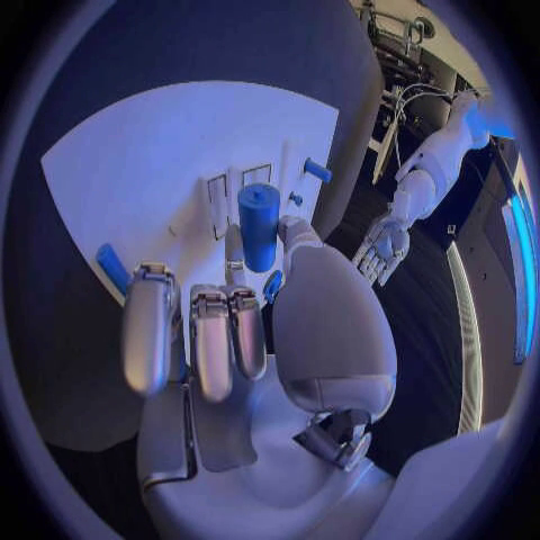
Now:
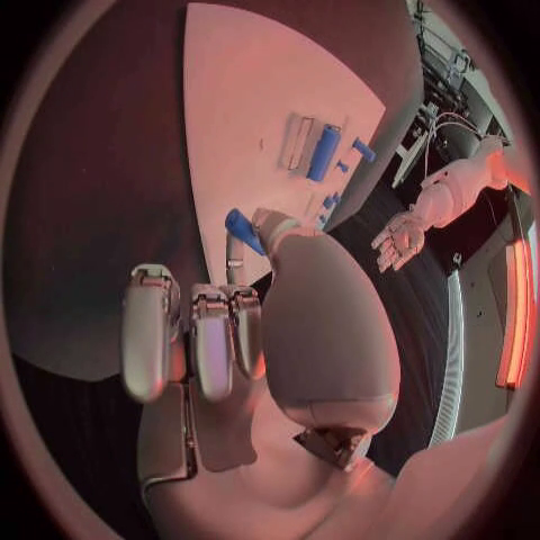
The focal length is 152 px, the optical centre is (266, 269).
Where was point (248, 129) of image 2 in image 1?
[149, 226]
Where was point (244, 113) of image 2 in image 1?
[137, 214]
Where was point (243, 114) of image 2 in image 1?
[136, 216]
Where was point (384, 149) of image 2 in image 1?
[350, 153]
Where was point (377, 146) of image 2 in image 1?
[341, 155]
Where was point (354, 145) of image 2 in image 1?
[306, 168]
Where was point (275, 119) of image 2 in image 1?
[177, 199]
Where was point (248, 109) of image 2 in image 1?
[139, 209]
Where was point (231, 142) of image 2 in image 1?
[137, 247]
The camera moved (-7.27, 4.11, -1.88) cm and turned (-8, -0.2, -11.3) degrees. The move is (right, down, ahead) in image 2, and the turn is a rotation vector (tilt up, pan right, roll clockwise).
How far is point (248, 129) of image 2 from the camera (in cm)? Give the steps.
Same point in image 1: (149, 226)
Lens distortion: too large to triangulate
Estimated depth: about 11.7 cm
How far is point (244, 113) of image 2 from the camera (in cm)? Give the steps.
Same point in image 1: (137, 214)
Lens distortion: too large to triangulate
Estimated depth: about 10.3 cm
